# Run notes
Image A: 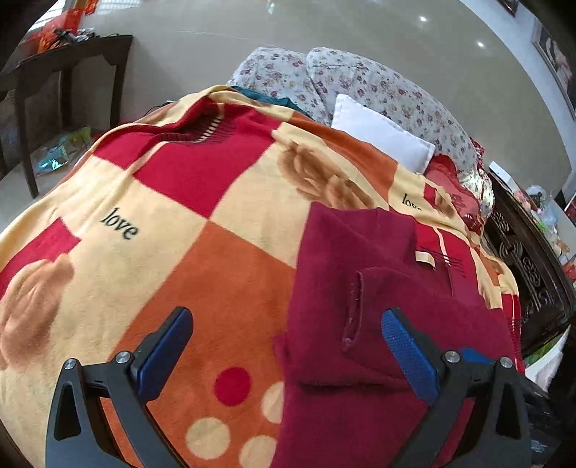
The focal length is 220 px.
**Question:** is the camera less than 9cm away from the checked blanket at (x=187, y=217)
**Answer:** no

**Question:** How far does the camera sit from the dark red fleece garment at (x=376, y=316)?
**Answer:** 17.5cm

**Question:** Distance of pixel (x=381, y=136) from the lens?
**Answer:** 64.3cm

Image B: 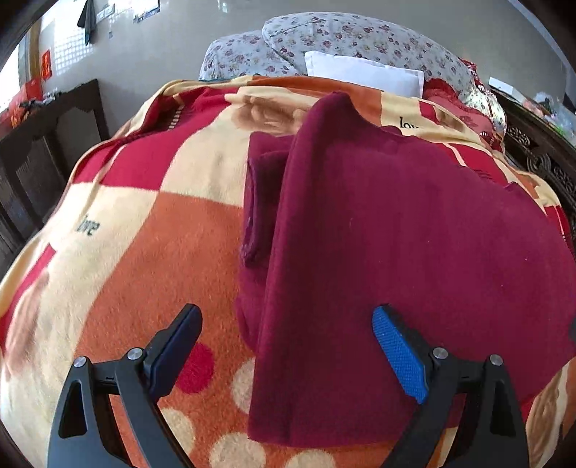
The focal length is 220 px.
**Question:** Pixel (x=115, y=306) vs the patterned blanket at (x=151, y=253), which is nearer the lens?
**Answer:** pixel (x=115, y=306)

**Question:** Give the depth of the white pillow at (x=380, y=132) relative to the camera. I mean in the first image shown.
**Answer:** 64.5cm

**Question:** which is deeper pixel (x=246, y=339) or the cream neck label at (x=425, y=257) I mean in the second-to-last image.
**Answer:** the cream neck label at (x=425, y=257)

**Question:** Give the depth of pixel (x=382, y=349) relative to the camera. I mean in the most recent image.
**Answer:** 9.5cm

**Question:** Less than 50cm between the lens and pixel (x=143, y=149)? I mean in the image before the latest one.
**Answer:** yes

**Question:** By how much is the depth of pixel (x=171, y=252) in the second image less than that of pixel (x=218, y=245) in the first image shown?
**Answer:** 4.6cm

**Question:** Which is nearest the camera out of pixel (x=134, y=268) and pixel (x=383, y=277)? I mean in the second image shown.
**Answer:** pixel (x=383, y=277)

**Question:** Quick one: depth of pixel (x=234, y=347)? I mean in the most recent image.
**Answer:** 11.8cm

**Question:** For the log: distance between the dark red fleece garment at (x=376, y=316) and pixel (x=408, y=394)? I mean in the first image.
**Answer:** 9.8cm

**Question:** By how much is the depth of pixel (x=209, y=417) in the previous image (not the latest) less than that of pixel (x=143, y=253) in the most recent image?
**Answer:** 3.2cm

